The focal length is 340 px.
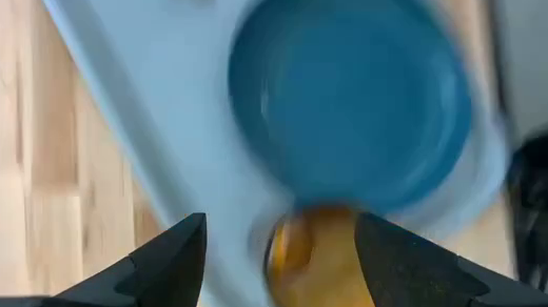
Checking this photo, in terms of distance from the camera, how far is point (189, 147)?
305 mm

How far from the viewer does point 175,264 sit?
0.071 meters

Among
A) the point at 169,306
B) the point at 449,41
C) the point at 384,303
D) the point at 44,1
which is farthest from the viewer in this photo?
the point at 449,41

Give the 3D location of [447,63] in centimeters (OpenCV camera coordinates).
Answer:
(17.1, -8.9, 35.1)

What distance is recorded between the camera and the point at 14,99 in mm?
274

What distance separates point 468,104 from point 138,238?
0.339m

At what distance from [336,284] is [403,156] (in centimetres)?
18.2

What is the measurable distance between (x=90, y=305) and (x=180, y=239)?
40mm

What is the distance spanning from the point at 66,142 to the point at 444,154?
35.4 centimetres

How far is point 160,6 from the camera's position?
0.307m

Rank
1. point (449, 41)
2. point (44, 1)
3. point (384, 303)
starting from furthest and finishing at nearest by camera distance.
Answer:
point (449, 41)
point (44, 1)
point (384, 303)

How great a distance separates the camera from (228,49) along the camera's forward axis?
31.9cm

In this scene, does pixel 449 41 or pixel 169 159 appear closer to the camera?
pixel 169 159

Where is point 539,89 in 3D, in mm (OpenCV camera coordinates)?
(296, -71, 400)

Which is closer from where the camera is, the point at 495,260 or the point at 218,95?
the point at 218,95

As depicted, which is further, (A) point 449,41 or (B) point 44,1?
(A) point 449,41

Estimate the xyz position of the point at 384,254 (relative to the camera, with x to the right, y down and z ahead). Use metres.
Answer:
(0.028, 0.026, 0.088)

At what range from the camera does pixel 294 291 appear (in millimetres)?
209

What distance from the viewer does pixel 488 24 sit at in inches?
15.23

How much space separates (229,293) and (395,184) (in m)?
0.192

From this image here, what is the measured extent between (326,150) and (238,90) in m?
0.101

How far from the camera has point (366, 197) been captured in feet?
1.107

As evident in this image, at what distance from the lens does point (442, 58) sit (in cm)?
35.3
